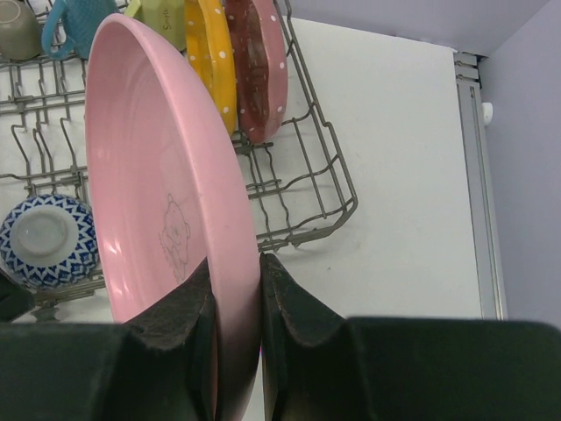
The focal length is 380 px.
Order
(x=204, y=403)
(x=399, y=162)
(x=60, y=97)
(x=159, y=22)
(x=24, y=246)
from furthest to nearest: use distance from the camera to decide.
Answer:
(x=399, y=162)
(x=60, y=97)
(x=159, y=22)
(x=24, y=246)
(x=204, y=403)

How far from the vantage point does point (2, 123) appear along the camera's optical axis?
479 mm

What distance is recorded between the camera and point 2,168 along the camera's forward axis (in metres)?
0.462

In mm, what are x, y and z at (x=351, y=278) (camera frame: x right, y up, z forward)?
(95, -91, 523)

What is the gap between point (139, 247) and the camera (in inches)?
9.26

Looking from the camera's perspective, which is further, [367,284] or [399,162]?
[399,162]

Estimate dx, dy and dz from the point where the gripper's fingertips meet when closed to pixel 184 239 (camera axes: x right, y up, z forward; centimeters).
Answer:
(-3.1, 0.4, 3.5)

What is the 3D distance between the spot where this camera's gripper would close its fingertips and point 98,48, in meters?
0.125

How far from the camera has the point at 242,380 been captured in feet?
0.349

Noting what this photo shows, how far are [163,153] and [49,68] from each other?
0.458 metres

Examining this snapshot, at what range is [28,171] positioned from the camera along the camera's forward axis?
1.531 feet

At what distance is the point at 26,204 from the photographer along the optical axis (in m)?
0.402

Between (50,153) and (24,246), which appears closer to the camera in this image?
(24,246)

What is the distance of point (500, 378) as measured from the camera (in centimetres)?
3.2

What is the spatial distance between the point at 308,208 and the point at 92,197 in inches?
13.27

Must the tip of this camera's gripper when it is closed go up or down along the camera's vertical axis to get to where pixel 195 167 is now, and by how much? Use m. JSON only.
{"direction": "up", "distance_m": 0.029}

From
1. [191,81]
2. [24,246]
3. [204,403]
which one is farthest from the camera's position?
[24,246]

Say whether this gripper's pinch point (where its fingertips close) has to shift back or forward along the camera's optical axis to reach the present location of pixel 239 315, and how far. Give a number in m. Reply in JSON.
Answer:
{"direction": "back", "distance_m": 0.045}

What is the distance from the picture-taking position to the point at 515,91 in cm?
64.7

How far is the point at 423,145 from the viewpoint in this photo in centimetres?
61.8

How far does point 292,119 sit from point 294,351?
0.553 metres

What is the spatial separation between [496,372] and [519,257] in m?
0.658

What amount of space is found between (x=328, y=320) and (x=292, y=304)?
0.012m

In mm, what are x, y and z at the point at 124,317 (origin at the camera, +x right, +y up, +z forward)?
(-100, -69, 236)

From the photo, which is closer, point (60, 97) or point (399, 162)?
point (60, 97)

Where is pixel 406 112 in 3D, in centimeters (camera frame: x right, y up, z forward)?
(20.1, 15.7, 63.0)

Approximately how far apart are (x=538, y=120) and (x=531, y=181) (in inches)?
3.66
